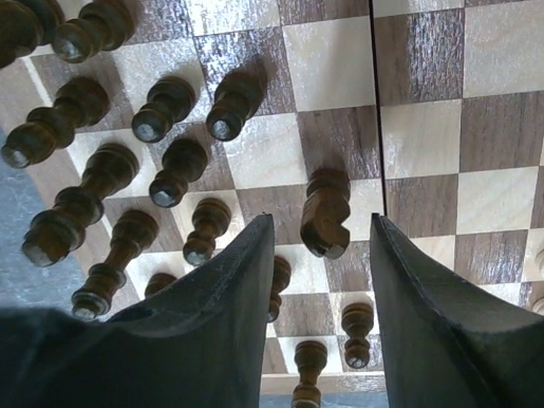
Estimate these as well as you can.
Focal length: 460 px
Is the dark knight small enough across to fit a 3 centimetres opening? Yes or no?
yes

